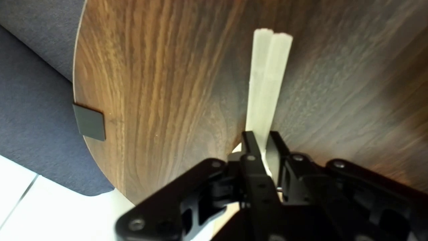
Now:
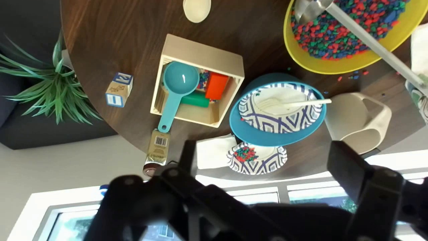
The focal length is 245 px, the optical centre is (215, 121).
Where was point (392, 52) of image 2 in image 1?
out of view
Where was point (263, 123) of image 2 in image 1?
out of view
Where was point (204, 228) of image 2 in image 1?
on the gripper
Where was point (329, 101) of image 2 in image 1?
out of view
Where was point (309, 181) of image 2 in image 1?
out of view
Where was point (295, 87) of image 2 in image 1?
out of view
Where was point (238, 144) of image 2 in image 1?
out of view
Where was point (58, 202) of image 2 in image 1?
out of view
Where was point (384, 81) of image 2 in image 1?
out of view
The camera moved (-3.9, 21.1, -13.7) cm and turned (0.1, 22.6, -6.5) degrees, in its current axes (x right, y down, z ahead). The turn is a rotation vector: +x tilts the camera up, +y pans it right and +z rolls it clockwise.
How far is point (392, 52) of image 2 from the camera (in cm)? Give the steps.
Same point in image 1: out of view, so can't triangulate
Depth by eye ≈ 42.4 cm
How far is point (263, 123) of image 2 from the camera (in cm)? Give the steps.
Same point in image 1: out of view, so can't triangulate
Depth by eye ≈ 51.3 cm
